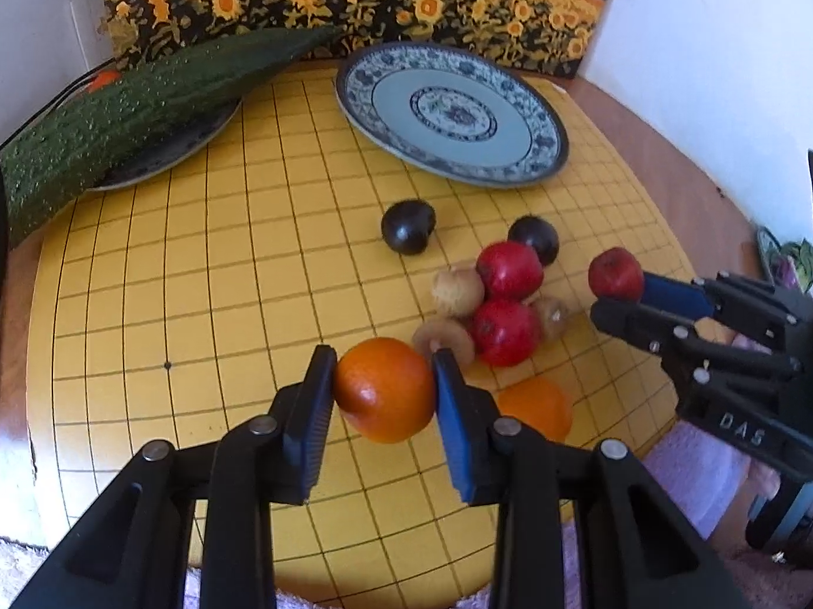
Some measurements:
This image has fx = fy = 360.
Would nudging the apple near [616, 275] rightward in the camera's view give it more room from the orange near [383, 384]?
yes
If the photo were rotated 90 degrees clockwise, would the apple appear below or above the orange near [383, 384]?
below
